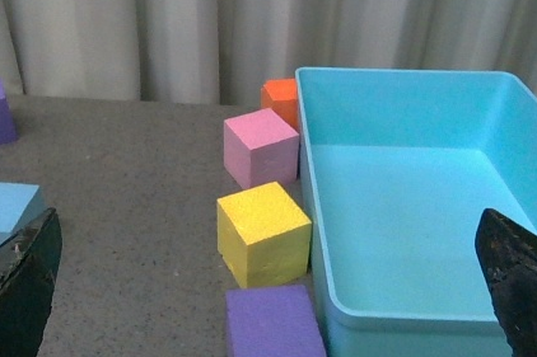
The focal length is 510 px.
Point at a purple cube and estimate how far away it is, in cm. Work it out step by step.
Pixel: (276, 356)
Edge pixels: (227, 352), (323, 344)
Apparent size = sqrt((323 - 227)**2 + (352 - 344)**2) = 96 px
True size ~ 6.0 cm
Depth = focal length * true size / apparent size = 510 * 6.0 / 96 = 31.9 cm
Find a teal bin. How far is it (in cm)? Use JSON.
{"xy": [410, 153], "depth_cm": 60.2}
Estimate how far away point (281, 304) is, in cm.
34.3
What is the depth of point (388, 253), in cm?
46.1
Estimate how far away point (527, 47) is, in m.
0.667
